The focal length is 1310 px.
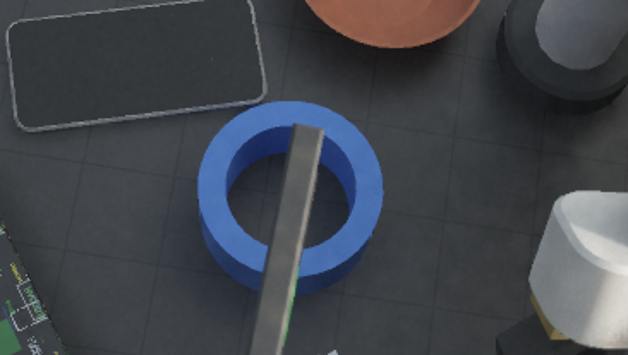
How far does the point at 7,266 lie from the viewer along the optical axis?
73.9cm

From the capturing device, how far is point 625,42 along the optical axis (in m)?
0.818

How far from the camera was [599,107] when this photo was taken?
2.721 ft

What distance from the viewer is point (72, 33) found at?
0.825 meters

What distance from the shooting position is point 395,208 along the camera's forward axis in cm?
81.1

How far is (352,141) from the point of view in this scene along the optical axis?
772mm

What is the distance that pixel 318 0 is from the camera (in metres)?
0.831
